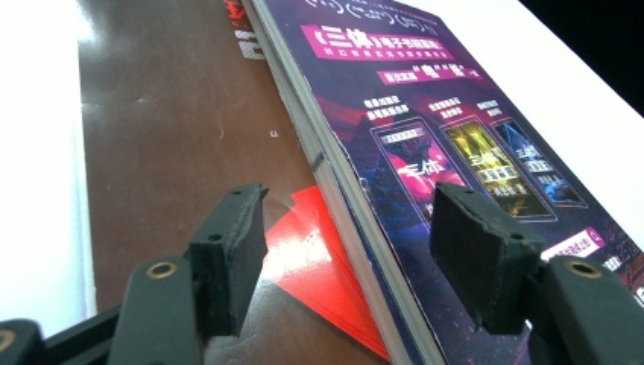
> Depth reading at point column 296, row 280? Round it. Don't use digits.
ten centimetres
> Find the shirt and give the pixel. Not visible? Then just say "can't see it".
can't see it
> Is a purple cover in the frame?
yes
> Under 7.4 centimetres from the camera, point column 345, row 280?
no
